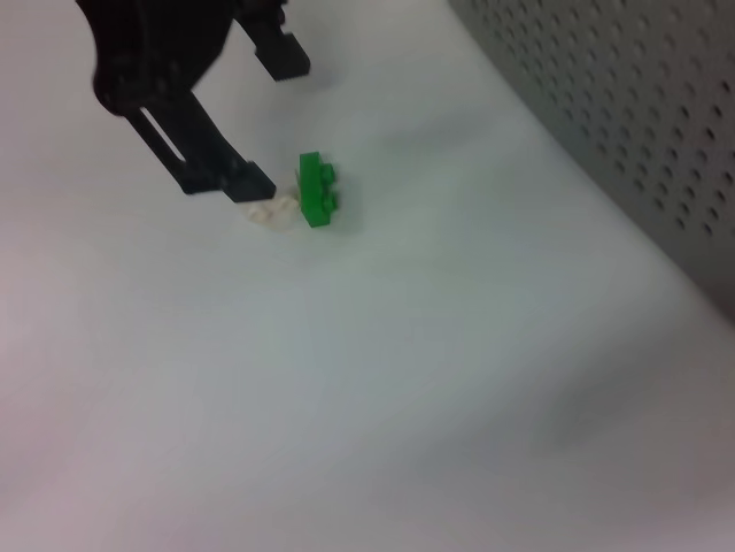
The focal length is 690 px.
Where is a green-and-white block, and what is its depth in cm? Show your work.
Pixel: (307, 198)
Endpoints: (269, 227), (335, 174)
Size in pixels = √((335 - 269)² + (227 - 174)²) = 85 px
Physical size ≈ 4.1 cm
Distance from the camera = focal length · physical size / size in pixels = 690 · 4.1 / 85 = 33.3 cm
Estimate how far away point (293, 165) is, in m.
0.34
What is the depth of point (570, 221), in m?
0.29
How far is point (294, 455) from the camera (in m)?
0.28
